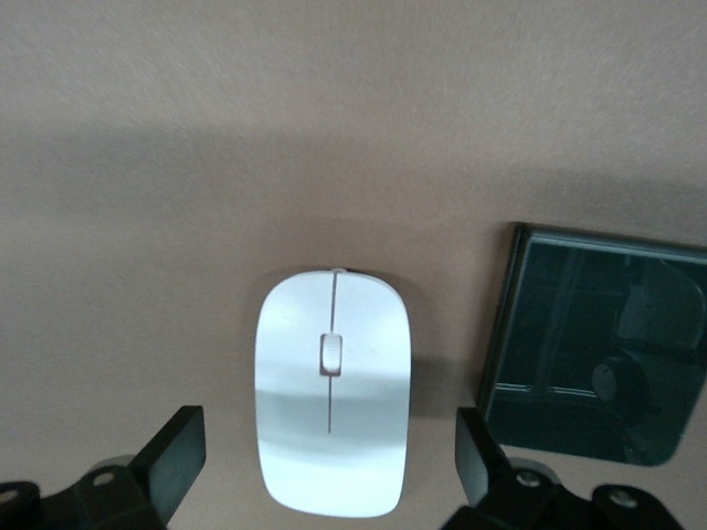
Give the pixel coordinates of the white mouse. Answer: (331, 393)
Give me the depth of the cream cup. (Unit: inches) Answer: I'd need a view that shows the cream cup, and this one doesn't.
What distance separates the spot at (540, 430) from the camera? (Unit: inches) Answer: Maybe 6.4 inches.
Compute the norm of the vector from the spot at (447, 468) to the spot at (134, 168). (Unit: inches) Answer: The distance is about 6.8 inches.
